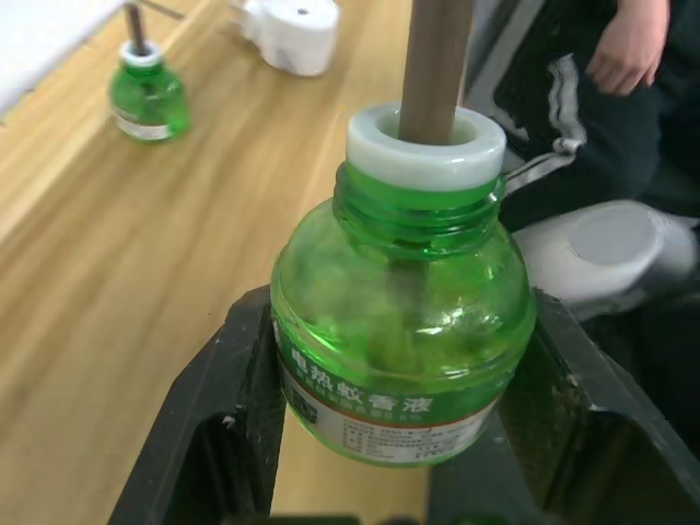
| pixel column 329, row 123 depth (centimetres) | 33 |
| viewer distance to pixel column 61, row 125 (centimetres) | 27 |
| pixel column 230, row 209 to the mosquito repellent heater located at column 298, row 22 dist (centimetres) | 16 |
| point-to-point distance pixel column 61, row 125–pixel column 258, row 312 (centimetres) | 27 |
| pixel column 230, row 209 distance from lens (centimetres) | 27 |
